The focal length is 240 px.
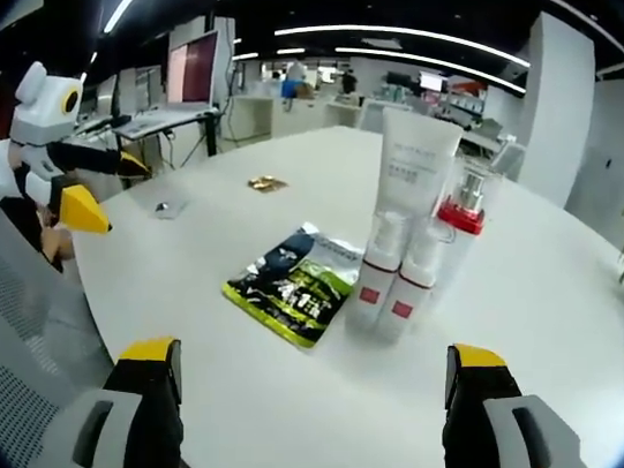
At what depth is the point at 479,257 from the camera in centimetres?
32.3

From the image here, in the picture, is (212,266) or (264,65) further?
(264,65)

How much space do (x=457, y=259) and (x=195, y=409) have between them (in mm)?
236

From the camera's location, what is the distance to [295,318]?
22.1cm

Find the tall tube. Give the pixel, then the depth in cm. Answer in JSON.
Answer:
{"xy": [413, 176], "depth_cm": 16.6}

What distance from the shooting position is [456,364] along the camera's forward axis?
75 mm

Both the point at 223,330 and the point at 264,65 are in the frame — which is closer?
the point at 223,330

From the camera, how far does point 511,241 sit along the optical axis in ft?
1.215

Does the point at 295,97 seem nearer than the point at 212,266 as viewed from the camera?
No

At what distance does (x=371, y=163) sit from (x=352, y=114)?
2.153 meters

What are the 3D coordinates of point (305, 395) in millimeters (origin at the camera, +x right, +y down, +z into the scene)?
(-5, 128, 161)

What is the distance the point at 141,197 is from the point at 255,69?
5.302 m

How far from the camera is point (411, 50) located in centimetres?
366.8

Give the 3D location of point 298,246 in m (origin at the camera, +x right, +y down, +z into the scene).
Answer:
(-0.018, 0.016, 0.310)

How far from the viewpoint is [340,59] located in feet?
13.777

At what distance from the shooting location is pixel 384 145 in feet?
0.563

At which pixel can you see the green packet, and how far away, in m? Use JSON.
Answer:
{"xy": [291, 287], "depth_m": 0.253}

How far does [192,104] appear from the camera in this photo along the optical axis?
60.3 centimetres

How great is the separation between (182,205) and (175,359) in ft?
1.213
